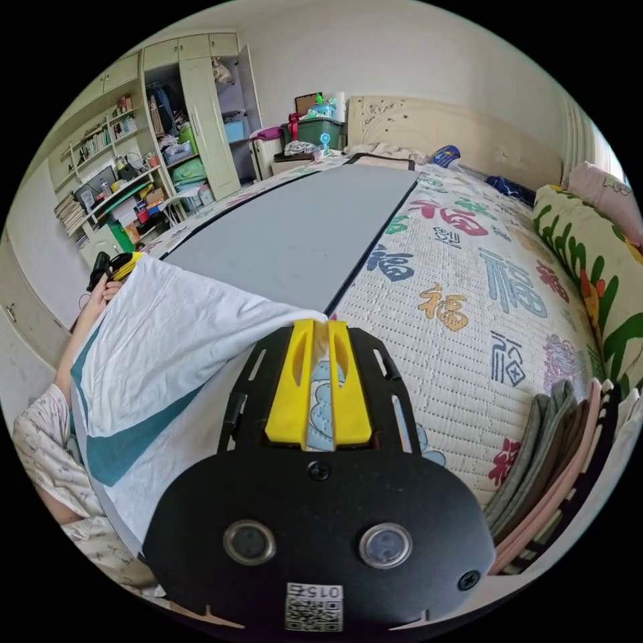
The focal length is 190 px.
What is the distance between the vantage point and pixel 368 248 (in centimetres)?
34.9

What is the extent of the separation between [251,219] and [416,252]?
0.474 meters

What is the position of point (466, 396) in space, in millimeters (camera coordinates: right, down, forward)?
(177, 83, 181)

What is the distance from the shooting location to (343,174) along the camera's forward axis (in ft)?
2.684

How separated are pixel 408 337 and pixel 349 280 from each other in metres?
0.131

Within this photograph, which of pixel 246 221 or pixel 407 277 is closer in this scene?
pixel 407 277

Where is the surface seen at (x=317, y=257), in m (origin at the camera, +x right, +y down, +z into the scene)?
(-0.005, -0.131, 0.339)

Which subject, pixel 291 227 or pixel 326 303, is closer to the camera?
pixel 326 303

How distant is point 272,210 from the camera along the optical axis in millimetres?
532

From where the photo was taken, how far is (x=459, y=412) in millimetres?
173

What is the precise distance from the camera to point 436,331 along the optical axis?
237 mm

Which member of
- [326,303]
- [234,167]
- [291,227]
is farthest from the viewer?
[234,167]

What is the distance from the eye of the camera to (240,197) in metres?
0.788

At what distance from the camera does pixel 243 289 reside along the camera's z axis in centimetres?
30.9

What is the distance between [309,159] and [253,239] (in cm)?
186.6

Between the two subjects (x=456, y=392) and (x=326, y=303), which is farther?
(x=326, y=303)

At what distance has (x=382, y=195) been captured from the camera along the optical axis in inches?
21.44

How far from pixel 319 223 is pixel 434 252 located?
10.81 inches

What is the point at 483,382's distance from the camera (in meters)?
0.185

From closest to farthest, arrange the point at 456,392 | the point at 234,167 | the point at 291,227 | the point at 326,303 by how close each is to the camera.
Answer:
the point at 456,392 → the point at 326,303 → the point at 291,227 → the point at 234,167

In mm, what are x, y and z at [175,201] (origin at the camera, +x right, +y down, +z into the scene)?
(-1885, -1650, 1723)

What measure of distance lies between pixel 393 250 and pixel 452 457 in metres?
0.359

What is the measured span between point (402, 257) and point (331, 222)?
20.4 centimetres
